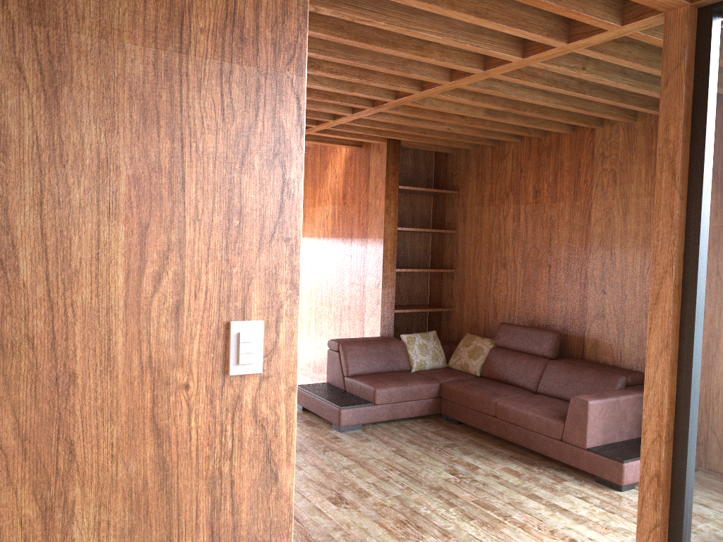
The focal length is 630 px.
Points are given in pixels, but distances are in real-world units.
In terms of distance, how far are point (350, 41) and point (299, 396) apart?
10.1 ft

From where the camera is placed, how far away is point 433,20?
2.76m

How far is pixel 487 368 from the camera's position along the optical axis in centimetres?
514

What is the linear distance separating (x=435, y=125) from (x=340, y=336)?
243 centimetres

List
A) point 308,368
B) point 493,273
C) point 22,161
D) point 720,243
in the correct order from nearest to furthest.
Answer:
point 22,161 < point 720,243 < point 493,273 < point 308,368

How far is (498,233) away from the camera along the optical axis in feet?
18.3

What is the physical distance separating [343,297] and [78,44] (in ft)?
16.6

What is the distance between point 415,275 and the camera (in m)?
6.35

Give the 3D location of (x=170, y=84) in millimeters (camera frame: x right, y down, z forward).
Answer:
(-432, -409, 1345)

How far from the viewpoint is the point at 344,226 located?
6.24 meters

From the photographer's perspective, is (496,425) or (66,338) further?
(496,425)

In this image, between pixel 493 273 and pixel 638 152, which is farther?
pixel 493 273

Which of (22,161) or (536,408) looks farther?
(536,408)

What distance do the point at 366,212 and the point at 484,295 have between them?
4.41ft

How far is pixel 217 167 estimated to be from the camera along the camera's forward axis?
1.41 m

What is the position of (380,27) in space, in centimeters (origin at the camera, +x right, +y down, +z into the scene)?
(4, -106, 268)

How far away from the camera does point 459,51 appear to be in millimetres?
3198

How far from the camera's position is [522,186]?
17.5ft

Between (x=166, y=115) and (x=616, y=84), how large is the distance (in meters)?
2.84

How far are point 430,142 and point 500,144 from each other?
63 cm

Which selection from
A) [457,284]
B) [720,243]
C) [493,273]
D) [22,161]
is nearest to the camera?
[22,161]

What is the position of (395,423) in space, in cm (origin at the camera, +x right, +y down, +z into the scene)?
(19, 115, 484)

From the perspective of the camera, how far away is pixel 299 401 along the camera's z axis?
510cm
